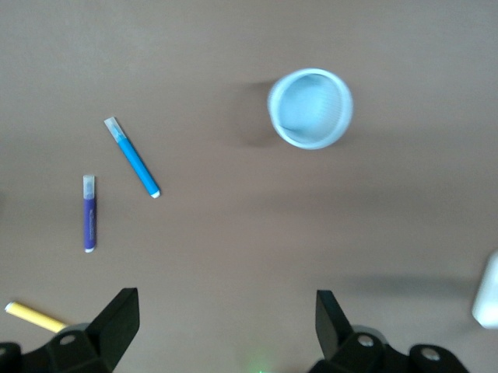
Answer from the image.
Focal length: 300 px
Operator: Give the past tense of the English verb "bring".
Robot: The past tense of "bring" is "brought".
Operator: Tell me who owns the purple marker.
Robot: The photo can't show who owns the purple marker.
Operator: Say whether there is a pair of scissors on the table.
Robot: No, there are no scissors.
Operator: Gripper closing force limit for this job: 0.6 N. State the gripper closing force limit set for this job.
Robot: 0.6 N
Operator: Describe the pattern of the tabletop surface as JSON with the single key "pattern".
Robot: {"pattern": "plain"}
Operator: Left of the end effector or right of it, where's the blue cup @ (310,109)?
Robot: Right.
